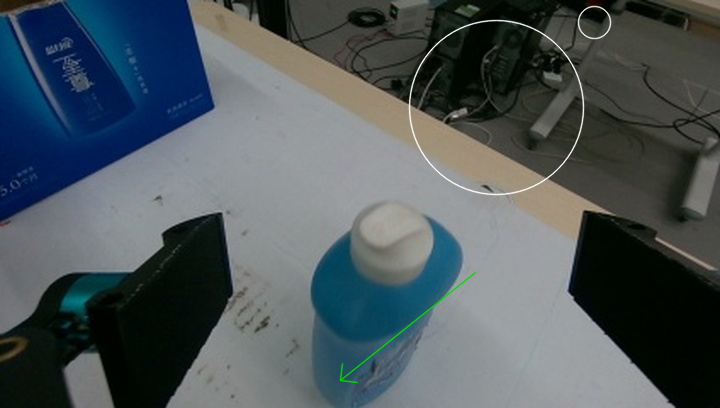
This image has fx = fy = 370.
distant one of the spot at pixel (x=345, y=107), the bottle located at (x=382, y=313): the spot at pixel (x=345, y=107)
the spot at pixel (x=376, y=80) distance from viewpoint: 68.8 inches
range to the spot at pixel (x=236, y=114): 18.5 inches
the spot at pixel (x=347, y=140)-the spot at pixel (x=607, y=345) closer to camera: the spot at pixel (x=607, y=345)
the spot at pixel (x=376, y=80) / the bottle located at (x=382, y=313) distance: 67.7 inches
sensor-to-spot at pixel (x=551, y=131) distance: 61.9 inches
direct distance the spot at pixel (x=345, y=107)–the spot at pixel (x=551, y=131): 53.8 inches
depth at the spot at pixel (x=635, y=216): 51.9 inches
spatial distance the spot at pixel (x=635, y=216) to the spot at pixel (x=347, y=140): 52.6 inches
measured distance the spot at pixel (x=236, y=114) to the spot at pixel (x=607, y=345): 18.3 inches
